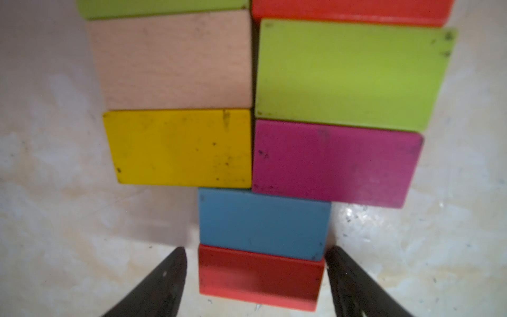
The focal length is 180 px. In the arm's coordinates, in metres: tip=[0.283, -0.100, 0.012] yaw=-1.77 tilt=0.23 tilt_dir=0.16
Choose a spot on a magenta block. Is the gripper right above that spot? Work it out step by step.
Magenta block: pixel (346, 164)
Where the gripper would land: (256, 257)
Error right in the image ~ 0.035 m
Error up in the image ~ 0.053 m
Image right, in the arm's axes = (cos(yaw), sin(yaw)) = (cos(-1.77), sin(-1.77)) = (-0.198, -0.980)
Image up, in the arm's axes = (-sin(yaw), cos(yaw)) = (0.980, -0.198)
Move = error right * image right + error up * image up = 0.035 * (-0.198, -0.980) + 0.053 * (0.980, -0.198) = (0.045, -0.045) m
Target = tip + move = (0.283, -0.100) + (0.045, -0.045) = (0.328, -0.145) m
Length of the move = sqrt(0.045**2 + (-0.045)**2) = 0.064 m
Lined up (within 0.02 m)? 0.064 >= 0.02, so no
